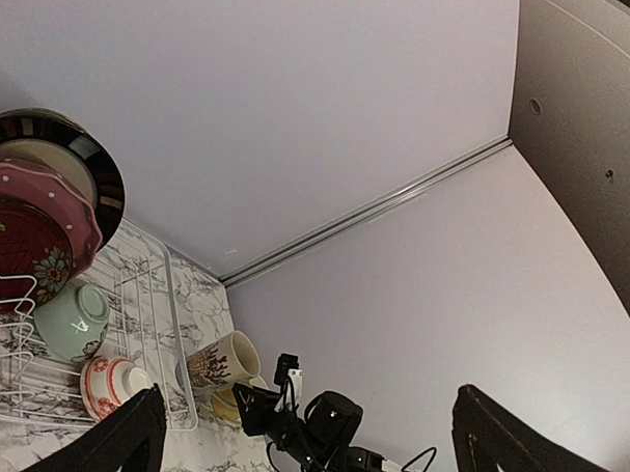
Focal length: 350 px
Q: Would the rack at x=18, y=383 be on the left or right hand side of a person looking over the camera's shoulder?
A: left
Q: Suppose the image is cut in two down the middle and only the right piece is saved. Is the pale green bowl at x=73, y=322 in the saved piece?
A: no
